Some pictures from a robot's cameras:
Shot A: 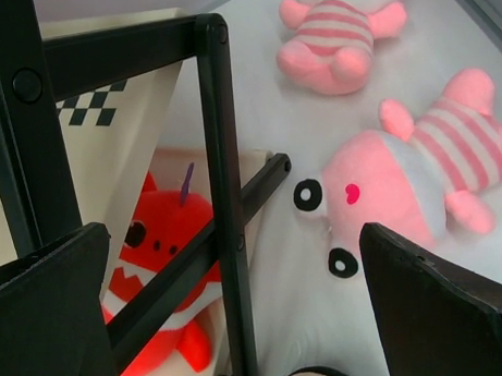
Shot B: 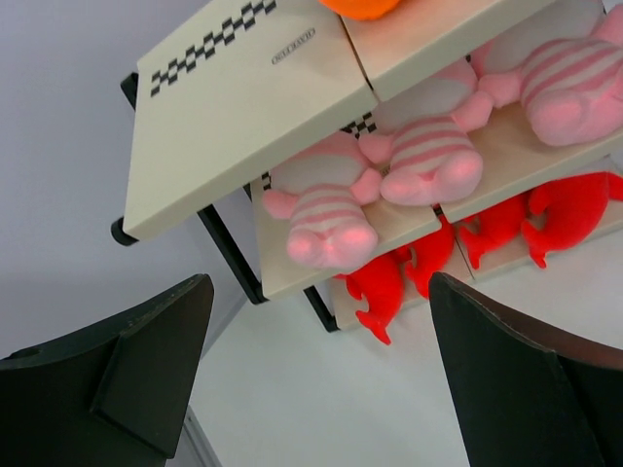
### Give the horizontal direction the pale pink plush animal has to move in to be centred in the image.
left

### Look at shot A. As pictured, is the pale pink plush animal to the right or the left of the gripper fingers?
right

